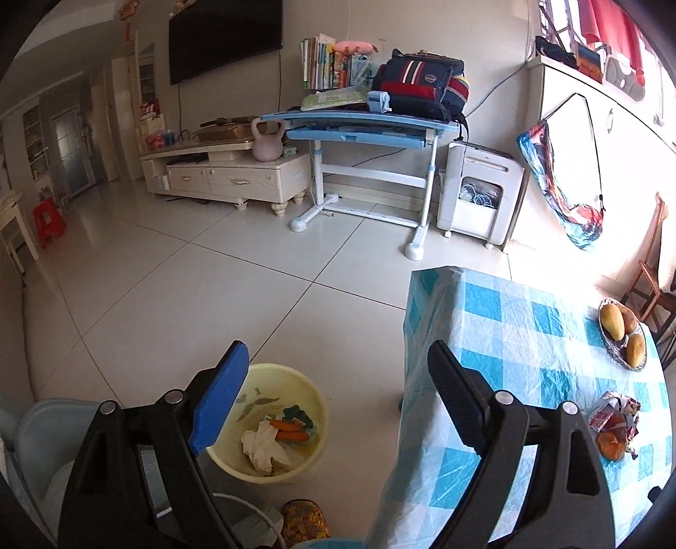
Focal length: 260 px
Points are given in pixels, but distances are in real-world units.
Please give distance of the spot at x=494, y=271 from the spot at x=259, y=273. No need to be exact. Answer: Somewhere around 103 cm.
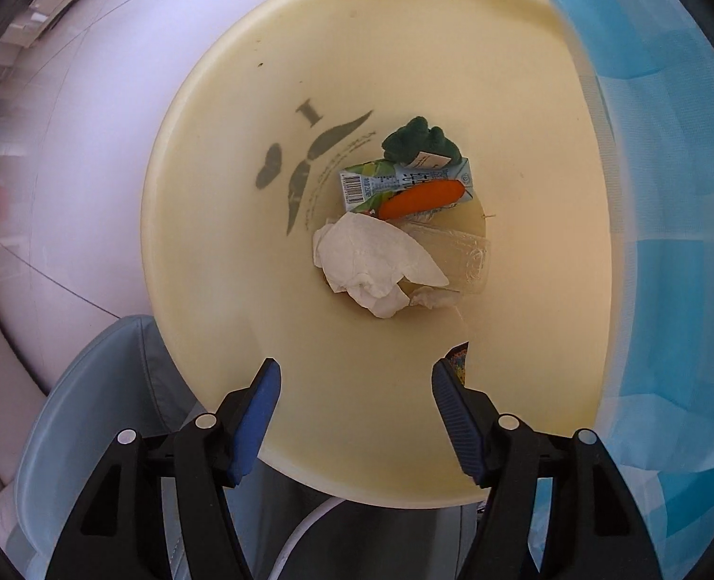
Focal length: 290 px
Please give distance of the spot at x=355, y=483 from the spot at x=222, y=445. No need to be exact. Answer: Somewhere around 6 cm.
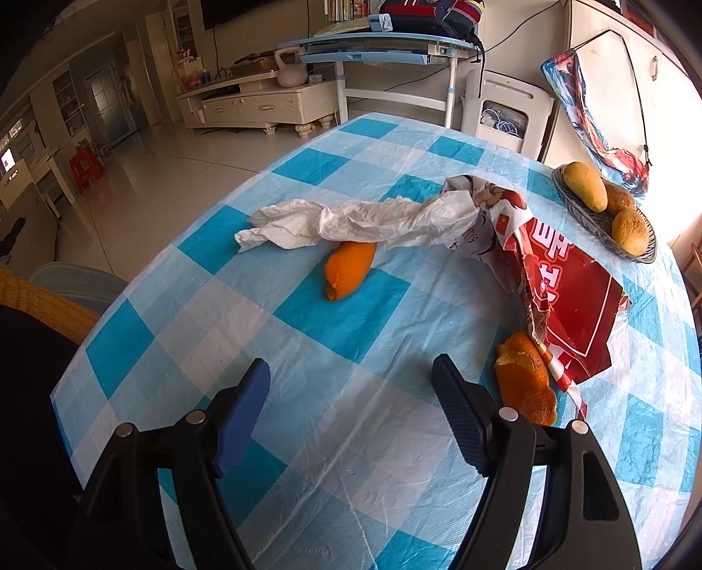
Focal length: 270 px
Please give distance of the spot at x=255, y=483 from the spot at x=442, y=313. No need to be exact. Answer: Somewhere around 12 cm.
